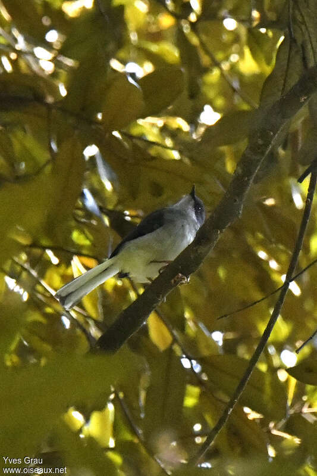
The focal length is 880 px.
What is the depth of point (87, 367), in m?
0.250
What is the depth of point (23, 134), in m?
0.442
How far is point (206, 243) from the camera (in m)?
0.394
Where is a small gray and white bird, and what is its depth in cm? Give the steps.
Position in the image: (143, 249)
Endpoints: (61, 304), (204, 207)
Apparent size = sqrt((204 - 61)^2 + (304 - 207)^2) = 173 px
Physical size ≈ 11.0 cm
Depth = focal length * physical size / apparent size = 880 * 11.0 / 173 = 56.0 cm
